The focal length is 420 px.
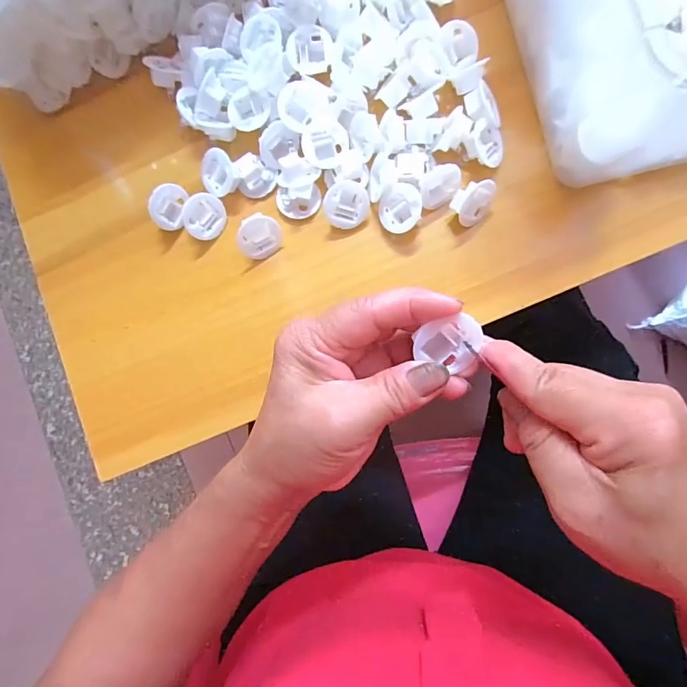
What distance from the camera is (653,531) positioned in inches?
6.01

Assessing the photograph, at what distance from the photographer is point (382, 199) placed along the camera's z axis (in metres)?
0.30

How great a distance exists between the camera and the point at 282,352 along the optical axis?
19.5 centimetres

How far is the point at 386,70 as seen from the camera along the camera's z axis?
311 mm

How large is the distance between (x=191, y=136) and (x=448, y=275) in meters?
0.23

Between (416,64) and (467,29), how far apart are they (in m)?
0.04

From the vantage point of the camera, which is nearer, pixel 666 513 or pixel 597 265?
pixel 666 513

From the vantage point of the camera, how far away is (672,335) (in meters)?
0.73

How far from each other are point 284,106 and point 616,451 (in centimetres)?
28.8

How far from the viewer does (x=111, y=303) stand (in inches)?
12.77

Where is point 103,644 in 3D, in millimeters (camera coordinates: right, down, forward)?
(-132, 166, 231)

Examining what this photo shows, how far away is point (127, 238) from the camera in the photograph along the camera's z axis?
330 millimetres

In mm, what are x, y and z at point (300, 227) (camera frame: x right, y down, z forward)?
(-32, -88, 318)

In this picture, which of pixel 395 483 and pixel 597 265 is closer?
pixel 597 265

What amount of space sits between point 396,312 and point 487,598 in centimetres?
21.1

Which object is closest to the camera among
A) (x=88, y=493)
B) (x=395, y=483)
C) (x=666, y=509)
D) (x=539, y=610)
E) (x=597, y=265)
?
(x=666, y=509)

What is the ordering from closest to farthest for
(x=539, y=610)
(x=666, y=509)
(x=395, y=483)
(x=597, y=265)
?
(x=666, y=509)
(x=539, y=610)
(x=597, y=265)
(x=395, y=483)

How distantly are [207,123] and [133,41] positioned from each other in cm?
9.7

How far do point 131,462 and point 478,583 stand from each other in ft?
0.87

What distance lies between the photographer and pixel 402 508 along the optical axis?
1.429 feet

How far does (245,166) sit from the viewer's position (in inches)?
12.19

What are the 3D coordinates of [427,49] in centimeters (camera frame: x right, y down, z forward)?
(6.0, -21.1, 30.2)

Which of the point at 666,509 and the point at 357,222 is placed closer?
the point at 666,509
